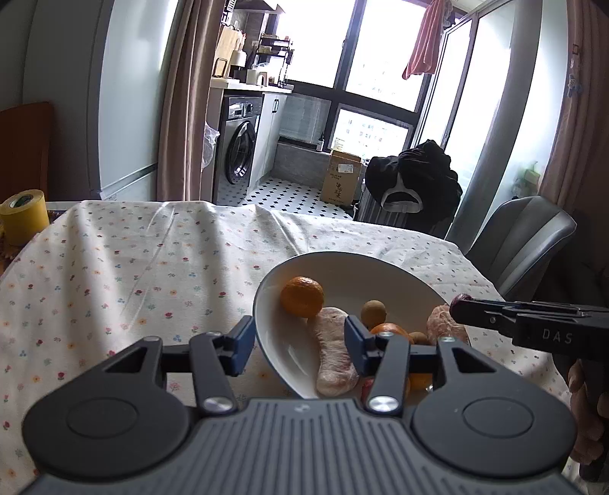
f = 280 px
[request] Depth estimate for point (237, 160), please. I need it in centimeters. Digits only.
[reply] 176
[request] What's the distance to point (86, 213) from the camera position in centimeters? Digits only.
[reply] 33
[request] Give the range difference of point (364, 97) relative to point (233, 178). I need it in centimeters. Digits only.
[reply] 59
